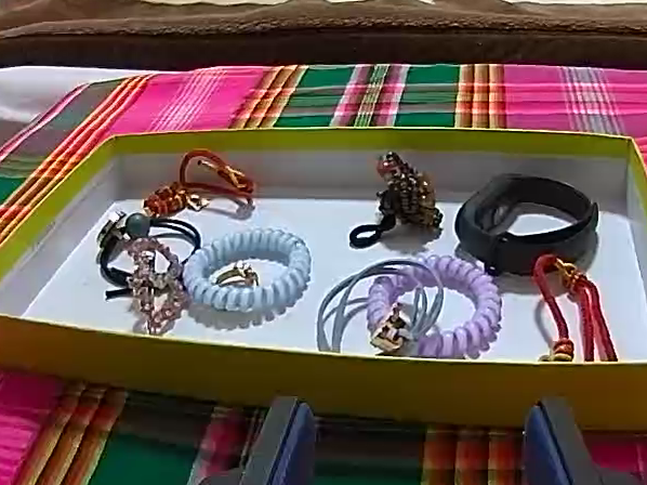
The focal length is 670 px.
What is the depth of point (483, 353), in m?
0.24
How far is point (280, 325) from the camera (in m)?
0.26
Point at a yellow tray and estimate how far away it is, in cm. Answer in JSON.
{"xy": [49, 288], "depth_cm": 28.0}
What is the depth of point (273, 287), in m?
0.26
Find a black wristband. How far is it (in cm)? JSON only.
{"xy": [505, 253], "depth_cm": 26.5}
